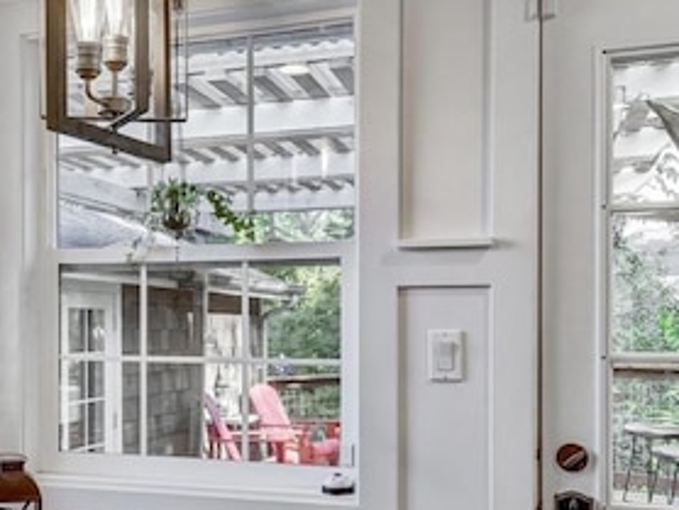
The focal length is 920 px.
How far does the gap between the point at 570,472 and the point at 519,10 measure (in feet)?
3.69

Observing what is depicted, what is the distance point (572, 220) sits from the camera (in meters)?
2.36

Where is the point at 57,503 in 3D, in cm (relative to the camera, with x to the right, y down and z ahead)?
(-81, 72, 252)

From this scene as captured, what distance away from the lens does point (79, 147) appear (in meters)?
2.75

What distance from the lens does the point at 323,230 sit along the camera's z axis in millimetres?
2555

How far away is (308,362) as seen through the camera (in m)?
2.53

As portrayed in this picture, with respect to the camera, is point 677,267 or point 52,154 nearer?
point 677,267

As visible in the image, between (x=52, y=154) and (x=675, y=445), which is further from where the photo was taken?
(x=52, y=154)

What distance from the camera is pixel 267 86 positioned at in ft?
8.60

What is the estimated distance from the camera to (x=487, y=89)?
240 cm

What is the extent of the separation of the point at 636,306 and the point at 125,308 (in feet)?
4.50

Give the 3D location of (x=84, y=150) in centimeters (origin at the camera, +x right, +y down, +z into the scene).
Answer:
(-77, -32, 273)

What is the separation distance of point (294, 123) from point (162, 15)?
0.95 metres

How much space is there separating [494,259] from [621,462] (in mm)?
571

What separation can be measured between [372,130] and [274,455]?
92cm

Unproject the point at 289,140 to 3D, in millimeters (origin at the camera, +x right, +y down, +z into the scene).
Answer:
(-146, -314, 2586)

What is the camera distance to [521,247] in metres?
2.34

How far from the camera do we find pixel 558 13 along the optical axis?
2387mm

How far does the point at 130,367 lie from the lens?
8.71 feet

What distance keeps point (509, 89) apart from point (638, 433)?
2.90 feet
